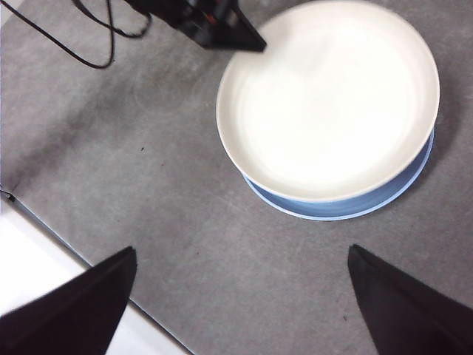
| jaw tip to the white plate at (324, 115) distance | 10 inches. |
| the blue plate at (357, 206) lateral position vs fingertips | Right by 4 inches. |
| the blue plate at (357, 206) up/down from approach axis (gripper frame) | Down by 3 inches. |
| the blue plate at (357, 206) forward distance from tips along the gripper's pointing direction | 7 inches. |
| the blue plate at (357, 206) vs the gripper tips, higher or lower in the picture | Higher. |
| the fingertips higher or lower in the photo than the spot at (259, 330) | Higher. |
